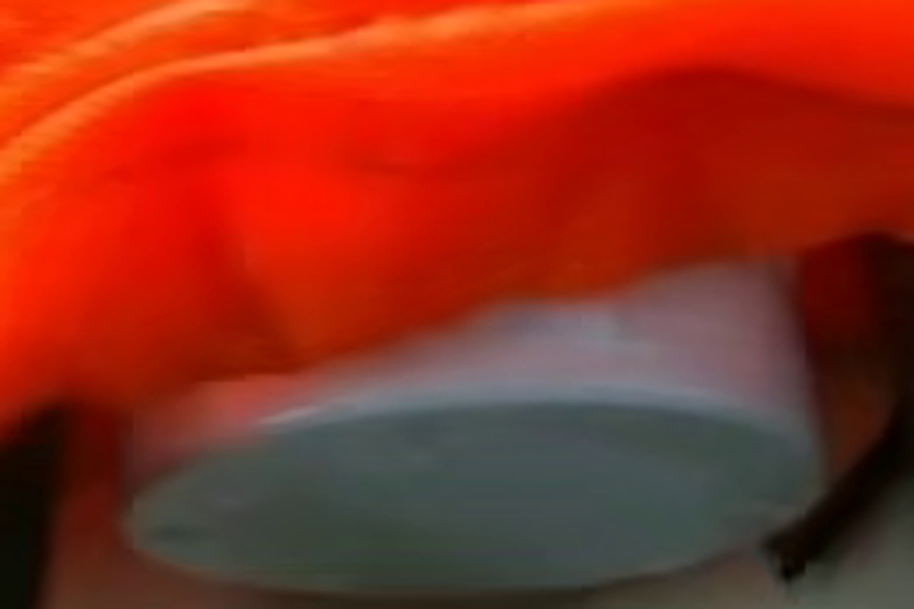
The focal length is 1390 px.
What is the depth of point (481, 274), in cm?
7.4
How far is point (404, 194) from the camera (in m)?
0.07
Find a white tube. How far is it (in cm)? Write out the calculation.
Position in the image: (464, 439)
Endpoints: (123, 531), (814, 396)
Apparent size = sqrt((814 - 123)**2 + (531 - 396)**2) = 704 px
Actual size ~ 4.2 cm
Depth = focal length * actual size / apparent size = 1390 * 4.2 / 704 = 8.3 cm
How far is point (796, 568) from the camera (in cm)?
10.1
